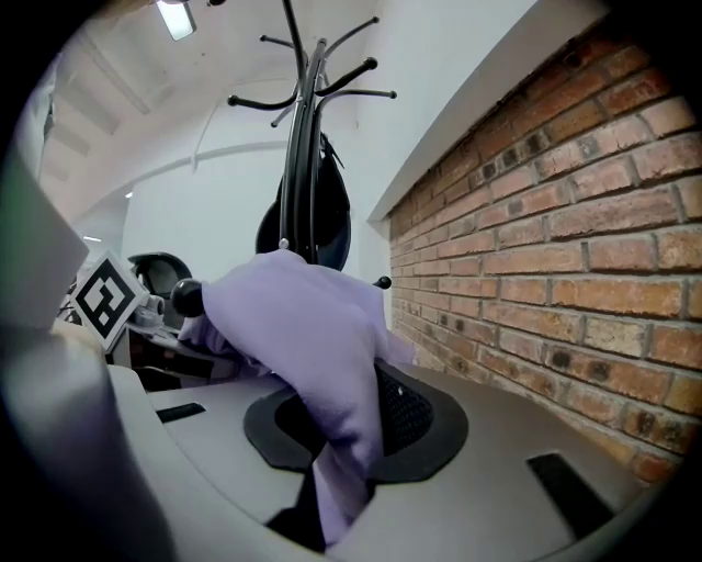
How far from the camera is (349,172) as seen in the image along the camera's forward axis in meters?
1.037

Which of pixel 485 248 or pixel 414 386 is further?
pixel 485 248

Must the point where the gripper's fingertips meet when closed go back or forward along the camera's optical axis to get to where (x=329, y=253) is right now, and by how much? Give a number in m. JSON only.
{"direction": "forward", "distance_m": 0.110}

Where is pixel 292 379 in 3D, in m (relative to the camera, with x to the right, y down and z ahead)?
(-0.031, 0.050, 0.073)

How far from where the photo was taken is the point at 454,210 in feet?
1.447

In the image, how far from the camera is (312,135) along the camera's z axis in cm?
20.0

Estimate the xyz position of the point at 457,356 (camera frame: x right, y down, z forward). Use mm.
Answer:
(313, 234, 429)

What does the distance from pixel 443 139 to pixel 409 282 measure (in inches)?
22.60

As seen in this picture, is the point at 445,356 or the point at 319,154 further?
the point at 445,356

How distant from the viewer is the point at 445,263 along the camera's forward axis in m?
0.502

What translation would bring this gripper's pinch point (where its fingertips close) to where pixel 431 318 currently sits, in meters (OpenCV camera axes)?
(0.296, 0.096, 0.474)

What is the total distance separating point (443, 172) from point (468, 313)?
453 millimetres

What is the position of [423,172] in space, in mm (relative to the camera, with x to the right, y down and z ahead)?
(241, -369, 495)

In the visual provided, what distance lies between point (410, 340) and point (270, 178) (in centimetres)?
138.6

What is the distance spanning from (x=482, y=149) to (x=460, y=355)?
1.866ft

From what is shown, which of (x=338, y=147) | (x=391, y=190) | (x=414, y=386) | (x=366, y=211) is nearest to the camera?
(x=414, y=386)

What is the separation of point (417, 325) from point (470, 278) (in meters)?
0.349

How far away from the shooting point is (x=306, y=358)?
8.0 centimetres

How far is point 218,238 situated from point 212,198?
0.344 m

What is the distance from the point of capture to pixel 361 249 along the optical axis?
3.287ft

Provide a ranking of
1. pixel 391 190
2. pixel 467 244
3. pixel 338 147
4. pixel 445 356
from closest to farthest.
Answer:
pixel 467 244 → pixel 445 356 → pixel 391 190 → pixel 338 147

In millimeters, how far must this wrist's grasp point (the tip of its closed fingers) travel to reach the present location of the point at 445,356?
532

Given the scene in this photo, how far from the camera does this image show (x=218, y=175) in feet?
3.126

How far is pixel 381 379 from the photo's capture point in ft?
0.296

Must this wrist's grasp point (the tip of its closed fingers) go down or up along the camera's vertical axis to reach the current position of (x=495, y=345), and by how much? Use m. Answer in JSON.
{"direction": "down", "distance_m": 0.103}

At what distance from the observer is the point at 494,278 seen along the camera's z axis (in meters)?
0.322

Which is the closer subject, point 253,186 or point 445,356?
point 445,356
